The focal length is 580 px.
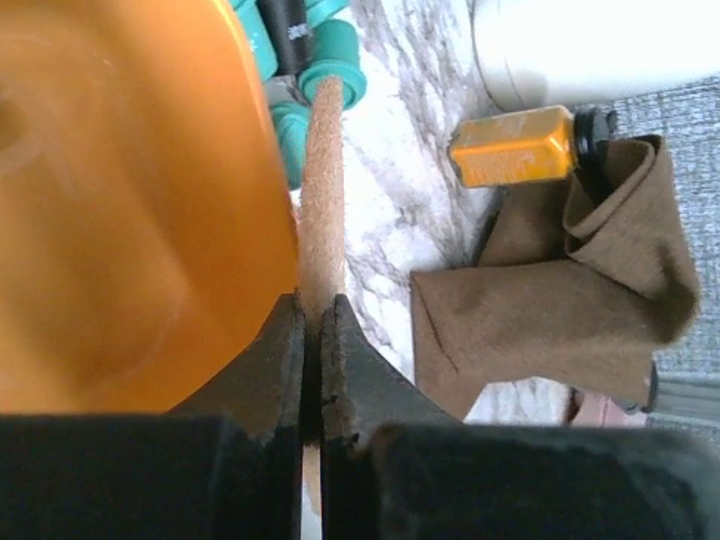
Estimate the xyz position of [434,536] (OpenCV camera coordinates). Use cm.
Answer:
(0.4, 1.4, 3.1)

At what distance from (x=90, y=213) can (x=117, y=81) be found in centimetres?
5.1

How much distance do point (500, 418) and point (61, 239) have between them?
43.1 centimetres

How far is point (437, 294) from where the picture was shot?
1.315 feet

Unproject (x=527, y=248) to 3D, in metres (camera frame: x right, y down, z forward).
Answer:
(0.128, -0.017, 0.454)

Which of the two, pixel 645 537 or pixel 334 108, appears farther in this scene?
pixel 334 108

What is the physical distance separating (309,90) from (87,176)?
13.3cm

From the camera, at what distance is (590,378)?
1.606ft

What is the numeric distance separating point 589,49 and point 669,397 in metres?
0.560

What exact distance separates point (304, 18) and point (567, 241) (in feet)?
0.823

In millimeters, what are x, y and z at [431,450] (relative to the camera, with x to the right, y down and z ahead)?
(4, 10, 33)

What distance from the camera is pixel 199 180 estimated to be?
21.1cm

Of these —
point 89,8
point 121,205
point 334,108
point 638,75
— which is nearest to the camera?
point 334,108

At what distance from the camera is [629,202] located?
0.383 meters

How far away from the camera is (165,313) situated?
232 mm

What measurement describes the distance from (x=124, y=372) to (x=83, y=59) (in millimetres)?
118

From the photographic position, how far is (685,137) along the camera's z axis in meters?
0.626

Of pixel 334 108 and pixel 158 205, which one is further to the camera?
pixel 158 205

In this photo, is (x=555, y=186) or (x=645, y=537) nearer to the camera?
(x=645, y=537)

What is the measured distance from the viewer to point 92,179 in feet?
0.692

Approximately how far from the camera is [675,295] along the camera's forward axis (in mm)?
394

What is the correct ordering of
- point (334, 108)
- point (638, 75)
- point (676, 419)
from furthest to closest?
point (676, 419)
point (638, 75)
point (334, 108)

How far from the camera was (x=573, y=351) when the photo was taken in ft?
1.274
